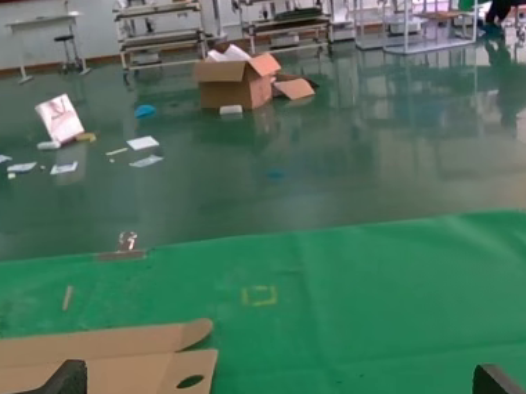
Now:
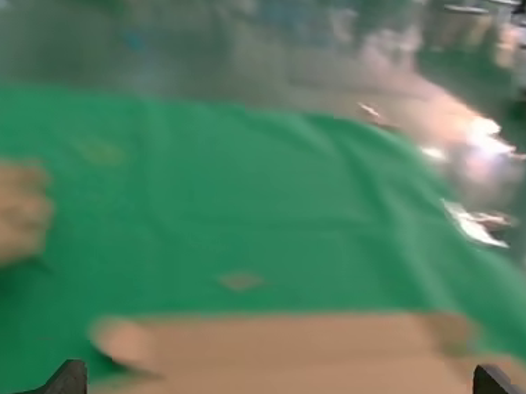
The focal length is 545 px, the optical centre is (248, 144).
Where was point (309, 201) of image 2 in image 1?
[491, 312]
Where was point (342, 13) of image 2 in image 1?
[482, 94]
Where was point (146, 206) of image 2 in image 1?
[312, 345]
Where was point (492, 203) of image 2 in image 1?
out of view
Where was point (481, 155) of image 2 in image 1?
out of view
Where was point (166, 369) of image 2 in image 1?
out of view
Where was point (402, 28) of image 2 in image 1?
out of view
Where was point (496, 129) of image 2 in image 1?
out of view
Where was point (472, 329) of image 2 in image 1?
out of view
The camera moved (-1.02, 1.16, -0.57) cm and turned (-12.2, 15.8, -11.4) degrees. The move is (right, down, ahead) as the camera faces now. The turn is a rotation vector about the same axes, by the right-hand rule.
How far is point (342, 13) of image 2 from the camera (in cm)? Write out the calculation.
In image 1: (482, 94)
Lens distortion: small
With the camera's turn undone = (482, 94) rotated by (12.2, -15.8, 11.4) degrees = (340, 13)
Disparity in x = 340 - 342 = -2 px, too small to triangulate
Estimated depth ≈ 459.4 cm
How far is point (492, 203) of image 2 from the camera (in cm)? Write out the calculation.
In image 1: out of view, so can't triangulate
Estimated depth ≈ 233.9 cm
